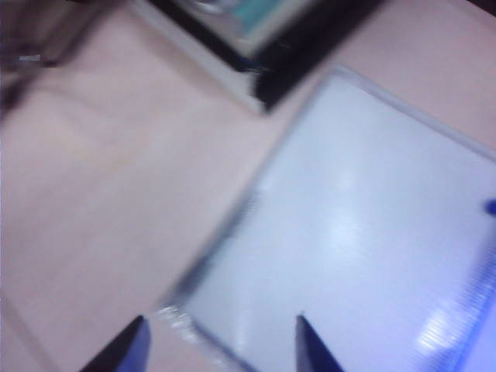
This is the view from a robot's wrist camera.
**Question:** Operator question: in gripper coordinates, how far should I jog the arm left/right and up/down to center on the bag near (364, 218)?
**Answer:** right: 4.5 inches and down: 4.5 inches

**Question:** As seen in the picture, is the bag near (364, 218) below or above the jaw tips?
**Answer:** above

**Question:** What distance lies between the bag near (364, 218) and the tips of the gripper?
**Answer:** roughly 10.8 inches

